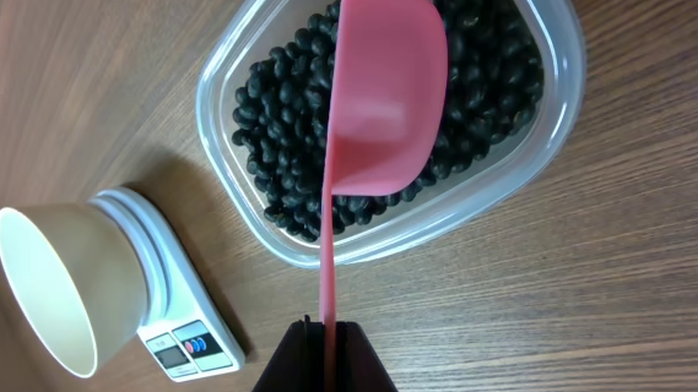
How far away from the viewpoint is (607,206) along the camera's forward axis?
185 millimetres

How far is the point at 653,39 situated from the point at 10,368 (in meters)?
1.201

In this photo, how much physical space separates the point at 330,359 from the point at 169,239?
0.325m

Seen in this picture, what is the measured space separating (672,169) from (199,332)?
371 mm

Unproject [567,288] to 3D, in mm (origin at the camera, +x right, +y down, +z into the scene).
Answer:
(110, 47, 206)

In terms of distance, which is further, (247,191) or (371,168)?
(247,191)

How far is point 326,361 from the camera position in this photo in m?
0.080

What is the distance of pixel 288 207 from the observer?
0.667 ft

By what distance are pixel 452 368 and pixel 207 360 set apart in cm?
25.0

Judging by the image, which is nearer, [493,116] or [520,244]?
[493,116]

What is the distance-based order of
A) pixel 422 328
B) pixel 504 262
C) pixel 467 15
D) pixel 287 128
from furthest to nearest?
pixel 422 328 → pixel 504 262 → pixel 287 128 → pixel 467 15

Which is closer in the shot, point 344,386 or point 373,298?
point 344,386

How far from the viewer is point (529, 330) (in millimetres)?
223

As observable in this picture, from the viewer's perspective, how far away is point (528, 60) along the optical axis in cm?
15.0

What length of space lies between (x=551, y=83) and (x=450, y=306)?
160 millimetres

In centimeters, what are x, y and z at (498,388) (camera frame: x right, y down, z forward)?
(9.1, 11.7, 24.5)

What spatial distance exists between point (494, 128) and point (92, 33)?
370mm

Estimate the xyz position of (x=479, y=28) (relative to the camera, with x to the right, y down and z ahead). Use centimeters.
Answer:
(4.9, -6.4, 15.4)

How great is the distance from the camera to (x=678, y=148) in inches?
6.54

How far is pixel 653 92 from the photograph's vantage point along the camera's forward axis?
0.540ft

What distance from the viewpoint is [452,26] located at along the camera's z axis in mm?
157

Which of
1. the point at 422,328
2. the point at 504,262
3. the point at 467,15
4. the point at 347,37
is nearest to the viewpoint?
the point at 347,37

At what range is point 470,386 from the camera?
255 millimetres
